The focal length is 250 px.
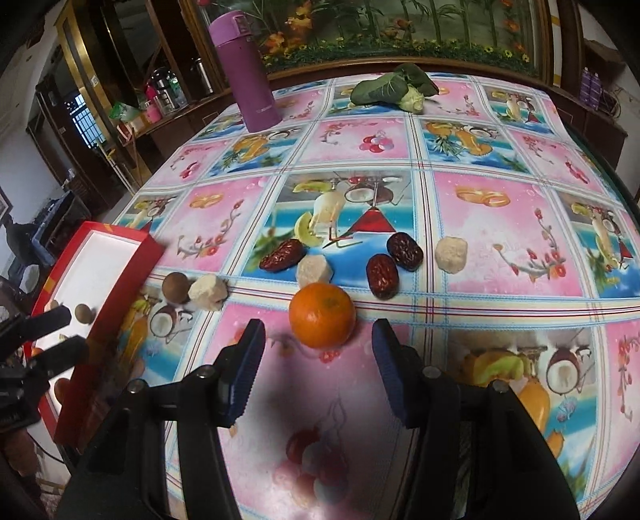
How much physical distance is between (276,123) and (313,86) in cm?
14.8

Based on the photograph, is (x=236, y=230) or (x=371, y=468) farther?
(x=236, y=230)

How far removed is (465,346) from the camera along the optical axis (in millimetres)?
111

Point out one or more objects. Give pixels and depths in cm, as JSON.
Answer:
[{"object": "tall purple flask", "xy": [246, 68], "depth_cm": 27.7}, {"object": "brown round fruit", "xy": [176, 286], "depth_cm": 16.4}, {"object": "leafy green vegetable", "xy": [393, 90], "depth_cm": 28.4}]

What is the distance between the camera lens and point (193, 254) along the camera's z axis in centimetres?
20.9

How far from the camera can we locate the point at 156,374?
14.0cm

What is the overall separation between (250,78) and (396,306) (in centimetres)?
38.0

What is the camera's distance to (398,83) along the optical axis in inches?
10.79

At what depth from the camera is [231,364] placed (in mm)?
82

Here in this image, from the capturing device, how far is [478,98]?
0.285m

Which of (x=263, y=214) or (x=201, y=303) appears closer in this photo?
(x=201, y=303)

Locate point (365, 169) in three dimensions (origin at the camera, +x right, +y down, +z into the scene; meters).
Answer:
(0.046, -0.092, 0.223)

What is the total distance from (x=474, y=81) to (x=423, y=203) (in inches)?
14.75

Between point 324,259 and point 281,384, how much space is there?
0.260 feet

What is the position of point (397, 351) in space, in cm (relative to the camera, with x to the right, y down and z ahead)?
(3.1, 3.4, 8.8)

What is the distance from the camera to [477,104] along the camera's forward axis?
285 millimetres

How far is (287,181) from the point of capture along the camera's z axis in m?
0.238

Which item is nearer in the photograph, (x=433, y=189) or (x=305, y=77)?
(x=433, y=189)
